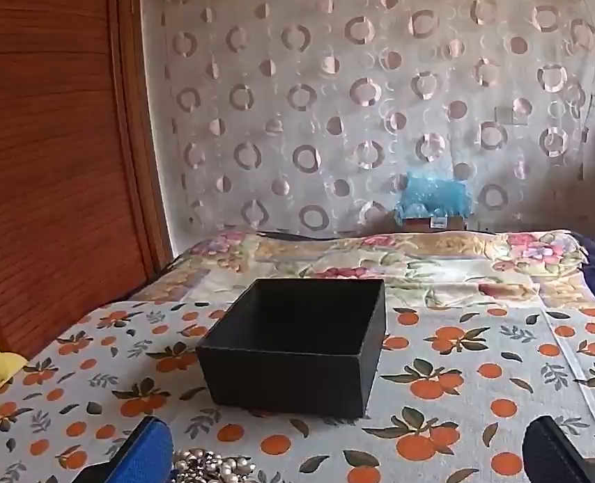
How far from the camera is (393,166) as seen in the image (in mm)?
2140

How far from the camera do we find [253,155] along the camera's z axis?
2289mm

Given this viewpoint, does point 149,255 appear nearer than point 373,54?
Yes

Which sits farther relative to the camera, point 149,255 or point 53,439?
point 149,255

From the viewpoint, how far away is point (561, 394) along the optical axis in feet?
0.889

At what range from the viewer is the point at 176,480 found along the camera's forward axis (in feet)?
0.746

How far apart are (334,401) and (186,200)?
2.313m

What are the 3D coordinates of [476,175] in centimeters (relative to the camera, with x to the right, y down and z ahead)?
(89.2, -35.7, 202.4)

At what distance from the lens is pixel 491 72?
1.839 meters

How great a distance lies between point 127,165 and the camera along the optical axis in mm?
1383

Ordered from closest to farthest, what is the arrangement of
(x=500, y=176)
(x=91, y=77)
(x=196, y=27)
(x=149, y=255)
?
(x=91, y=77), (x=149, y=255), (x=500, y=176), (x=196, y=27)

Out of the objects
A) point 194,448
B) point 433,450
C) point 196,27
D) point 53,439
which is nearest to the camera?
point 433,450

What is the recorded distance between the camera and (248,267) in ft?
4.762

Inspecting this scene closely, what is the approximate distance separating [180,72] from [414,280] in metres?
1.807

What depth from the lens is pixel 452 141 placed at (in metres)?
2.031

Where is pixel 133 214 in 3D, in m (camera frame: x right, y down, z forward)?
(-0.575, -0.108, 1.431)

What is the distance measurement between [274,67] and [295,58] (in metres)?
0.117

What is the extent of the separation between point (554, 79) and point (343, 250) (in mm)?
1399

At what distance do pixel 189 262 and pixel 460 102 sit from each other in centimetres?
147.6

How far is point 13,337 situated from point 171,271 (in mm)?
619

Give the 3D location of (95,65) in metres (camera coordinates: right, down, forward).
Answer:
(-0.659, -0.586, 1.200)

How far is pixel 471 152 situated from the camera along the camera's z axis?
2.008m

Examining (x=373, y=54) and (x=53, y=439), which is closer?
(x=53, y=439)
